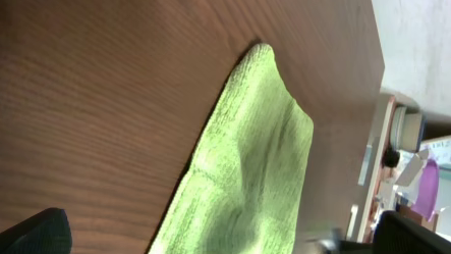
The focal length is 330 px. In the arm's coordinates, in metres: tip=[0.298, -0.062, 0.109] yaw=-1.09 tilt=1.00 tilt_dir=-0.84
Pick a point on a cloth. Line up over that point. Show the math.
Cloth: pixel (226, 236)
Going straight down, the gripper lands at: (10, 142)
Gap right in the image ≈ 0.193 m
Gap up in the image ≈ -0.159 m
Image right, in the arm's axes = (cos(yaw), sin(yaw)) = (cos(-1.09), sin(-1.09)) = (0.462, -0.887)
Image up, in the arm's axes = (-sin(yaw), cos(yaw)) = (0.887, 0.462)
Move = gap right × image right + gap up × image up = 0.193 × (0.462, -0.887) + (-0.159) × (0.887, 0.462) = (-0.052, -0.245) m
Goal = tip + move = (0.298, -0.062) + (-0.052, -0.245) = (0.246, -0.307) m
Length of the move = √((-0.052)² + (-0.245)²) = 0.250 m
Lined up to begin with (within 0.02 m)? 0.250 ≥ 0.02, so no
